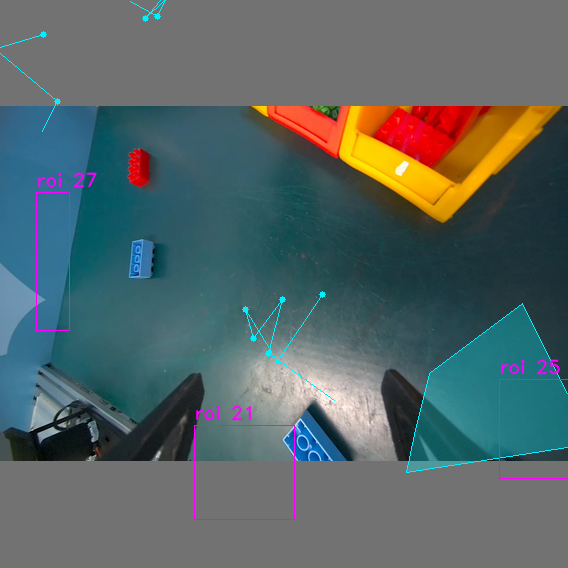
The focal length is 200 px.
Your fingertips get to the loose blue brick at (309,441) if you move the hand 2.8 centimeters to the right, 14.4 centimeters down and 4.5 centimeters forward.
